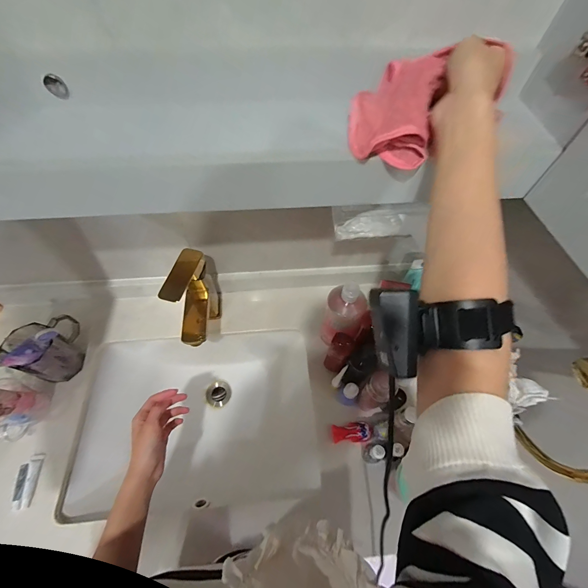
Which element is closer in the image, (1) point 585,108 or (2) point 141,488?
(1) point 585,108

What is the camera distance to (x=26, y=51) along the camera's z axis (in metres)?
0.292

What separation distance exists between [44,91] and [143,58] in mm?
110

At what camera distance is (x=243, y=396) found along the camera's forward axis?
2.332ft

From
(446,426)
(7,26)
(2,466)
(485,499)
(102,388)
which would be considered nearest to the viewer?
(485,499)

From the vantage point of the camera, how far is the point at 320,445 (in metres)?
0.540

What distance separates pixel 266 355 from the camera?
2.432ft

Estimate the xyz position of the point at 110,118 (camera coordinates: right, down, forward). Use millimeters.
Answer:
(-204, -196, 336)

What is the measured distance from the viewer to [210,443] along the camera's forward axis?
64.8cm

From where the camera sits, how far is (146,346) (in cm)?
67.2

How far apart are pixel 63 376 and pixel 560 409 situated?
2.673 ft

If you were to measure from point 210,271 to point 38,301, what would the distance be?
15.16 inches

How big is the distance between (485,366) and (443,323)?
0.039 meters

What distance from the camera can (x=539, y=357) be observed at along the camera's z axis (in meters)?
0.406

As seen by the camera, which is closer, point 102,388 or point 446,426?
point 446,426

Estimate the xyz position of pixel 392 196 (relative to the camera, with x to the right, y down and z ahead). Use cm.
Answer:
(11.3, -11.2, 34.4)

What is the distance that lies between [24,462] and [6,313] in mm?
322

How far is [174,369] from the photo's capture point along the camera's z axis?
713mm

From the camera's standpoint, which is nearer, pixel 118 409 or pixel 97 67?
pixel 97 67

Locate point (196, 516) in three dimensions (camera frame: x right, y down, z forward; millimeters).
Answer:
(-159, 361, 487)

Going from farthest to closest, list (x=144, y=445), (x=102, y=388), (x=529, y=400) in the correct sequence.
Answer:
(x=102, y=388)
(x=144, y=445)
(x=529, y=400)

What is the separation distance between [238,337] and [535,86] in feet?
2.234

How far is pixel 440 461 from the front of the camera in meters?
0.183
